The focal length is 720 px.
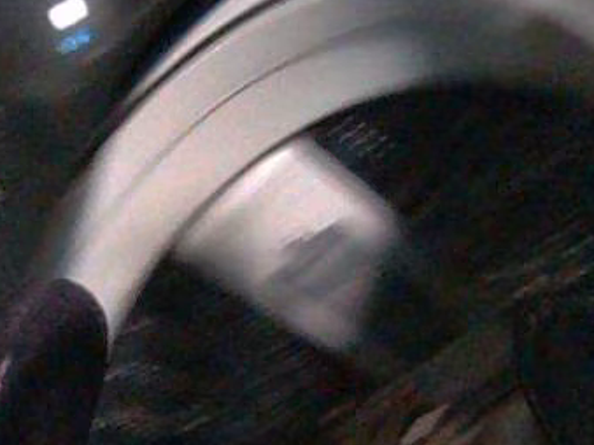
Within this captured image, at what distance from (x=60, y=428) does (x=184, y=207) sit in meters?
0.32

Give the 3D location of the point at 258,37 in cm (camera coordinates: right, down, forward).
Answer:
(-1.9, -9.1, 35.6)

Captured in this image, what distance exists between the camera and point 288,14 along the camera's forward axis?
34.8 centimetres

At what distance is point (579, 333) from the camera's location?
0.295 ft

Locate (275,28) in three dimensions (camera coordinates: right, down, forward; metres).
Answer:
(-0.011, -0.094, 0.353)

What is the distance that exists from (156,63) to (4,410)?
0.32 m

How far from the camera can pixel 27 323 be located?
77 millimetres

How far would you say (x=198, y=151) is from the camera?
0.39 meters

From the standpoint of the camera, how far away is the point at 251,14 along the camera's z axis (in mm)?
353

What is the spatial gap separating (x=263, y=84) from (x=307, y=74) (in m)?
0.02

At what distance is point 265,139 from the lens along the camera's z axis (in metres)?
0.39

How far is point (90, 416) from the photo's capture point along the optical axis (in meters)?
0.09

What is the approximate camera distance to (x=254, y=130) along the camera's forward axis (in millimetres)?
386

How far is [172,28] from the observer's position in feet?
1.21

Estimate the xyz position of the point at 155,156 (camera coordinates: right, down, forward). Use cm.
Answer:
(-7.6, -3.5, 37.8)
